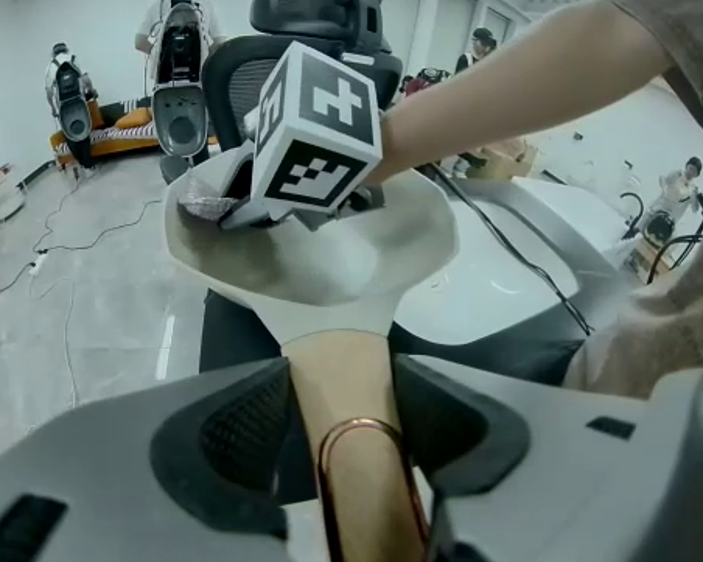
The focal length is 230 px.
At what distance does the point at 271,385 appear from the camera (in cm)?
10.1

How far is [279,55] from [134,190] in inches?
92.01

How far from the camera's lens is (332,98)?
108mm

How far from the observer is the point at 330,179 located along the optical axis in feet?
0.46

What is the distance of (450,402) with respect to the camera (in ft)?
0.25

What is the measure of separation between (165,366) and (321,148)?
1216 millimetres

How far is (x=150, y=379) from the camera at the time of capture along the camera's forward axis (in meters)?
0.82

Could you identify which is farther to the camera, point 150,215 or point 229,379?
point 150,215

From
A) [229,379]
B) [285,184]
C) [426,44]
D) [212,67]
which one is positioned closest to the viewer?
[229,379]

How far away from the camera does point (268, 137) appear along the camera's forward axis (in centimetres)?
11.3

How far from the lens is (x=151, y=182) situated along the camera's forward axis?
5.452 feet

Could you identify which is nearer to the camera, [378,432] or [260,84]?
[378,432]

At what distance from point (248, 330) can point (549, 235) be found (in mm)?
631

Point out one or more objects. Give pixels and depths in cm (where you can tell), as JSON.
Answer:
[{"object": "scrubber", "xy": [206, 186]}, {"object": "tan wooden handle", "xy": [347, 393], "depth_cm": 11.3}, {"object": "marker cube", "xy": [313, 136], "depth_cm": 10.3}]

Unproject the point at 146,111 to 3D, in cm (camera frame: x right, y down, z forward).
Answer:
(-246.1, -193.6, 175.5)

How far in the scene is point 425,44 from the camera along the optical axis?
7.741 ft

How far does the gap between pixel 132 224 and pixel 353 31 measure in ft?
6.50

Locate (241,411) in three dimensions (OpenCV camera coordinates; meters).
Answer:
(-0.039, 0.049, 0.076)
